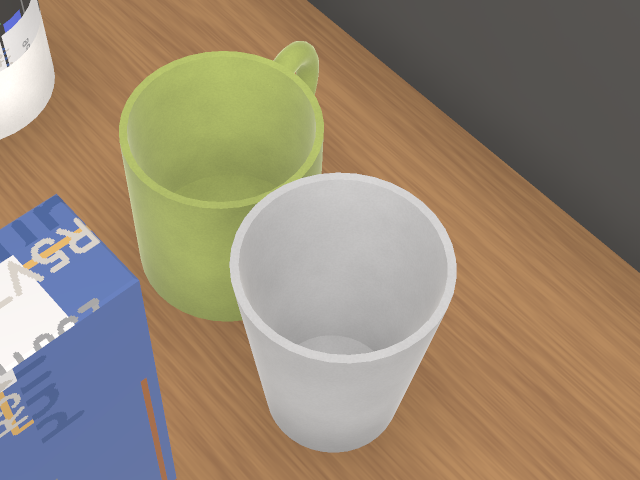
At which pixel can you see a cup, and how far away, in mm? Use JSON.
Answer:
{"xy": [340, 298], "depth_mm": 444}

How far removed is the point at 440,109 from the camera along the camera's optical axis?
538 mm

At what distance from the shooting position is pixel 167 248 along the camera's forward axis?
436 mm

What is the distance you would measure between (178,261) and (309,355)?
102 mm

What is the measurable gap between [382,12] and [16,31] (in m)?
0.166

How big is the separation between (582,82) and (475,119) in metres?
0.078

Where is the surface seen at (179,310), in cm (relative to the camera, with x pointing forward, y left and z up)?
(47.2, 5.8, -2.9)

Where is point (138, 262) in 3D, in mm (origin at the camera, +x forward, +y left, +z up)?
(484, 77, -10)

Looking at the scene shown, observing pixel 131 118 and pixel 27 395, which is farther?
pixel 131 118

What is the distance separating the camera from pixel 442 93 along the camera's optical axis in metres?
0.529

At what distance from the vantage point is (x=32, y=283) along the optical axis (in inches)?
10.41

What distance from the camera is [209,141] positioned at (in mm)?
486

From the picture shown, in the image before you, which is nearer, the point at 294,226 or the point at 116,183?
the point at 294,226

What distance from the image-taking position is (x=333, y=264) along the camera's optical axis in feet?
1.408

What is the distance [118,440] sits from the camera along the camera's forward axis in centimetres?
31.6

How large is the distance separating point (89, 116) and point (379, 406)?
0.215m

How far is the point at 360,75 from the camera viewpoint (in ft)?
1.800

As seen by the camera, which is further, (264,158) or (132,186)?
(264,158)
